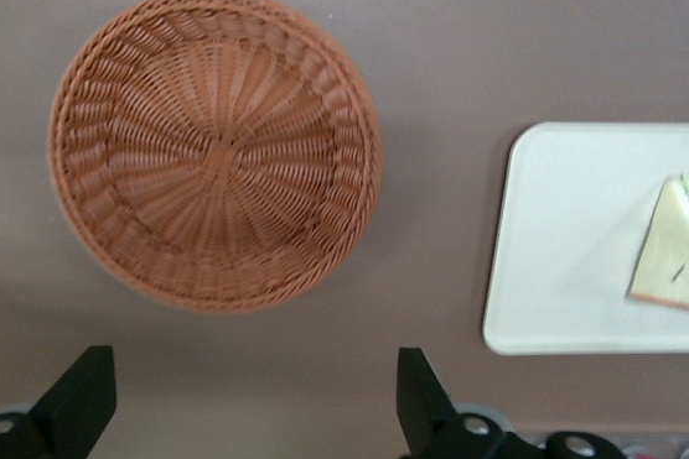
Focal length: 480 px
Input: Please find the distance between the basket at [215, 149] and the gripper's fingertips. Report lengths in millimeters. Roughly is fine.
Output: roughly 322 mm
